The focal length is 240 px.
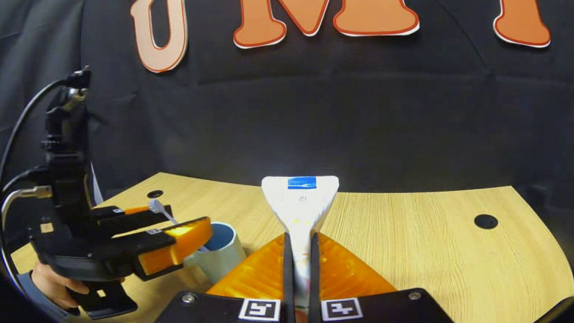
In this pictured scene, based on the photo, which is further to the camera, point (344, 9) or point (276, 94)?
point (276, 94)

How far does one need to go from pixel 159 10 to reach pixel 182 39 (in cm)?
15.6

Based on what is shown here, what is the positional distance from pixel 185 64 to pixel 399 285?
67.3cm

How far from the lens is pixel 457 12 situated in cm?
23.8

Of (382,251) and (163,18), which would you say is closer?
(382,251)

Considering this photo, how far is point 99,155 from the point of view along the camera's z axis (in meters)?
0.69

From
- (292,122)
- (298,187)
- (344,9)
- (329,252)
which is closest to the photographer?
(329,252)

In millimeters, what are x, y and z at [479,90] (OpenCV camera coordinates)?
(351, -134, 304)

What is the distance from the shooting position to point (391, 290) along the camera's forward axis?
0.08 meters

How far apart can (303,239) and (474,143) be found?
446mm

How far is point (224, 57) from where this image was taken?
1.499ft

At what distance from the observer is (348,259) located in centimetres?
11.2

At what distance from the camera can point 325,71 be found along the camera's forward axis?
1.313 feet

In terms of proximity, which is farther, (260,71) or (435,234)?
(260,71)

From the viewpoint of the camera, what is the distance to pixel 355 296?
80 mm

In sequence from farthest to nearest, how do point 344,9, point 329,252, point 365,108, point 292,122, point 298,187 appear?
point 292,122
point 365,108
point 344,9
point 298,187
point 329,252

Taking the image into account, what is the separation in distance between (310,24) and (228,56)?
197mm

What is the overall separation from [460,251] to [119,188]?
1.04 metres

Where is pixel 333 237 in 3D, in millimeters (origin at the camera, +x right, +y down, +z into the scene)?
(83, 159, 409)

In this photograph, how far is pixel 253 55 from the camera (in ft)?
1.41

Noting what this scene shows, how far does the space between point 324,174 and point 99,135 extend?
0.80 meters

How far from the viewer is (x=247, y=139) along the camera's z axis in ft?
1.83

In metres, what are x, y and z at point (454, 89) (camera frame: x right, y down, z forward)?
(0.301, -0.137, 0.326)
